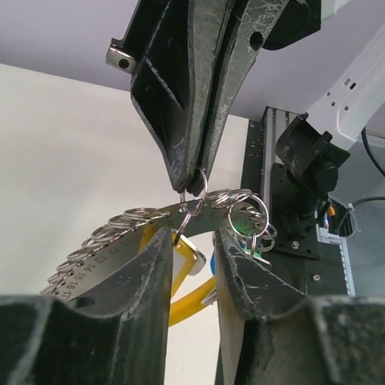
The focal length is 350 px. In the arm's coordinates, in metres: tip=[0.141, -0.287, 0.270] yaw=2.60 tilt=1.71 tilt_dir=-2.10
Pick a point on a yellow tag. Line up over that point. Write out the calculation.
Yellow tag: pixel (184, 255)
Spot straight below the gripper: (187, 260)
Error right in the picture ≈ -0.002 m
Error up in the picture ≈ 0.003 m
Picture right, in the arm's axes = (cos(yaw), sin(yaw)) = (cos(2.60), sin(2.60)) = (-0.857, 0.516)
Picture up, in the arm's axes = (-sin(yaw), cos(yaw)) = (-0.516, -0.857)
Move = error right × picture right + error up × picture up = -0.002 × (-0.857, 0.516) + 0.003 × (-0.516, -0.857) = (0.000, -0.004) m
Target = tip + move = (0.141, -0.287) + (0.000, -0.004) = (0.141, -0.291) m
Length of the move = √(0.000² + (-0.004)²) = 0.004 m
Lined up before the move (within 0.02 m)? 0.004 < 0.02, so yes
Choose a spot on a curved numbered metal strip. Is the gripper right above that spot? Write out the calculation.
Curved numbered metal strip: pixel (110, 242)
Spot straight below the gripper: (187, 260)
Error right in the picture ≈ -0.038 m
Error up in the picture ≈ 0.010 m
Picture right, in the arm's axes = (cos(yaw), sin(yaw)) = (cos(2.60), sin(2.60)) = (-0.857, 0.516)
Picture up, in the arm's axes = (-sin(yaw), cos(yaw)) = (-0.516, -0.857)
Move = error right × picture right + error up × picture up = -0.038 × (-0.857, 0.516) + 0.010 × (-0.516, -0.857) = (0.027, -0.028) m
Target = tip + move = (0.141, -0.287) + (0.027, -0.028) = (0.168, -0.315) m
Length of the move = √(0.027² + (-0.028)²) = 0.039 m
Lined up (within 0.02 m)? 0.039 ≥ 0.02, so no
